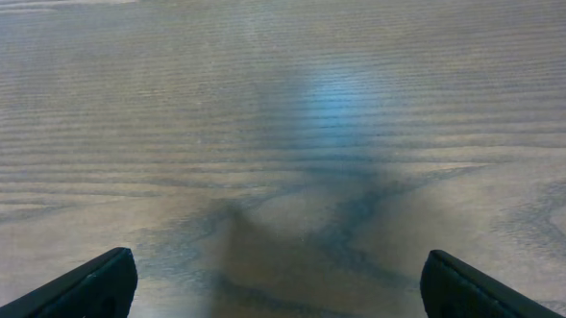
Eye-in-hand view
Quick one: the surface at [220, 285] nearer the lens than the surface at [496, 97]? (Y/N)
Y.
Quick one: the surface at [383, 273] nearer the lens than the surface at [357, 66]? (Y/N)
Y.
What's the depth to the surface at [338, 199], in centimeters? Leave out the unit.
18.6
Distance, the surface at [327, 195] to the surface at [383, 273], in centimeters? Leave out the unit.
5.2
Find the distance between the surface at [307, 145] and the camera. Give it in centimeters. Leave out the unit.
20.1
